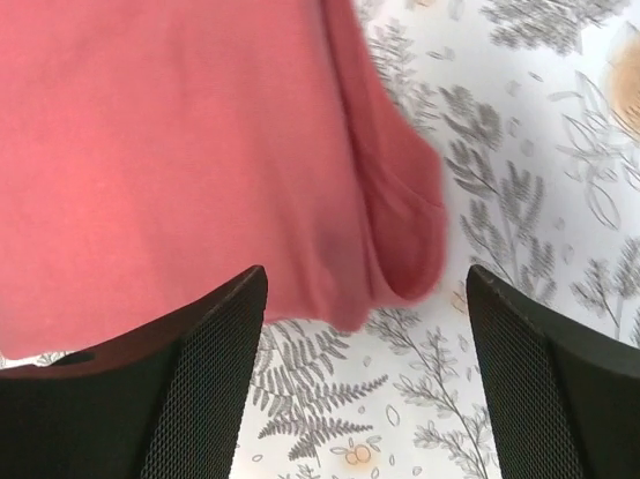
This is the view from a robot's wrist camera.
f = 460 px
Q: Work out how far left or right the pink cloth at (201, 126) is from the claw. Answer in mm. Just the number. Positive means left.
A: 71
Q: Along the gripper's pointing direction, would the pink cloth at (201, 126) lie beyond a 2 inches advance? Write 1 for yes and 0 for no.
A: 1
